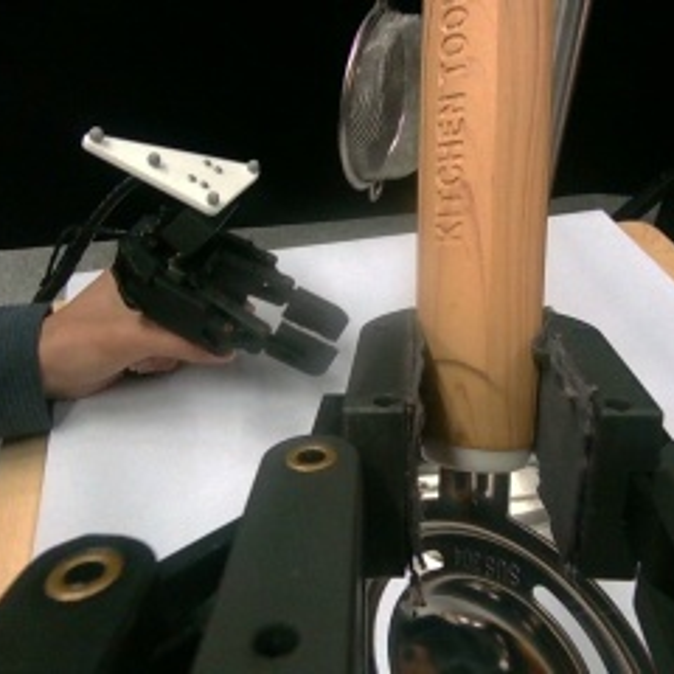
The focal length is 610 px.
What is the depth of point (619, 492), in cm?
7.6
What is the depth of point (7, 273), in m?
1.49
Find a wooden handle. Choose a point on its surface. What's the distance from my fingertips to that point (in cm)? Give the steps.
Where the fingertips would meet: at (462, 371), depth: about 11.2 cm
Wooden handle: at (487, 35), depth: about 9.3 cm
Forward = object depth - fingertip depth = 9.3 - 11.2 = -1.9 cm
Right of the fingertips: about 0.2 cm
Down from the fingertips: about -5.2 cm
Total distance = sqrt(forward^2 + right^2 + down^2) = sqrt((-1.9)^2 + 0.2^2 + (-5.2)^2) = 5.5 cm
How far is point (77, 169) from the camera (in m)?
1.19
